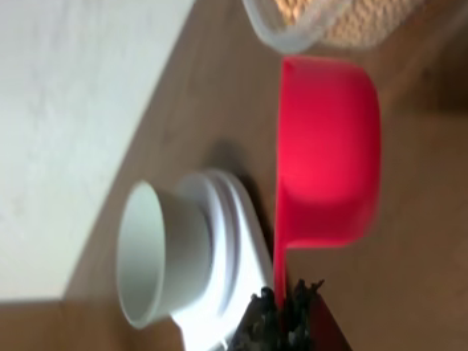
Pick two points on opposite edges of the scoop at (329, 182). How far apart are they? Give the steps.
True size ≈ 2.4 cm
Opposite edges: (277, 181), (378, 184)
Size in the image = sqrt((378 - 277)^2 + (184 - 181)^2) = 101 px
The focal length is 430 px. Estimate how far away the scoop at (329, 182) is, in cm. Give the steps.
Distance from the camera = focal length * true size / size in the image = 430 * 2.4 / 101 = 10.2 cm
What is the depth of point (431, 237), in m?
0.232
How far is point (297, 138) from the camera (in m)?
0.099
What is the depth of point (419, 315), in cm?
23.4
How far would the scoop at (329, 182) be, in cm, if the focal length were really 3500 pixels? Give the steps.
Distance from the camera = focal length * true size / size in the image = 3500 * 2.4 / 101 = 83.2 cm
